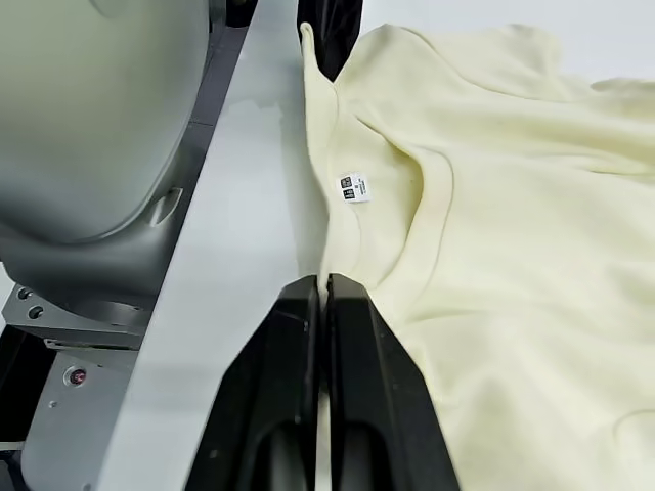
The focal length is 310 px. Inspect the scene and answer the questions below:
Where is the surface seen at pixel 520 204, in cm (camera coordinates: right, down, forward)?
(9.6, -3.0, 15.4)

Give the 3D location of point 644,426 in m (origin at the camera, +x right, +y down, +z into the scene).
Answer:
(0.116, 0.059, 0.111)

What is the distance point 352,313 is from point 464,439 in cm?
6.1

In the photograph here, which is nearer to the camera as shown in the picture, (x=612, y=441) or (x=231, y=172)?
(x=612, y=441)

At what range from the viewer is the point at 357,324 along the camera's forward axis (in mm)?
69

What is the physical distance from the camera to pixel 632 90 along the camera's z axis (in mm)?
202

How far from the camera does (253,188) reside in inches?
6.17

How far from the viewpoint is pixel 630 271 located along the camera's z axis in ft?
0.455

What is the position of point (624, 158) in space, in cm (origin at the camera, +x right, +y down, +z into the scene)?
(17.2, -6.1, 17.7)

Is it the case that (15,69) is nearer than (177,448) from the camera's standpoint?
Yes

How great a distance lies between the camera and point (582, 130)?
0.589ft

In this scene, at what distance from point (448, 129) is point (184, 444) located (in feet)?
0.646

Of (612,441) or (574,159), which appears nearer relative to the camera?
(612,441)

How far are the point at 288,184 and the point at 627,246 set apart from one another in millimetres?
165

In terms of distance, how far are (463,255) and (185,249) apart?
124 mm

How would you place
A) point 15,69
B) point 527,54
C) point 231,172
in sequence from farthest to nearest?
point 527,54 > point 231,172 > point 15,69

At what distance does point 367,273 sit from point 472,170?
0.276ft

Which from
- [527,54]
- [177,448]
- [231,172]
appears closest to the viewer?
[177,448]

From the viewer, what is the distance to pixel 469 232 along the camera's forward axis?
0.473 ft

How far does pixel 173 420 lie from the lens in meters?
0.107

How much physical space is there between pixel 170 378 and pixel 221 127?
13.3cm

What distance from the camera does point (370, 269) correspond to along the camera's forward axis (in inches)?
5.17

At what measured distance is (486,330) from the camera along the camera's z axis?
11.8 centimetres
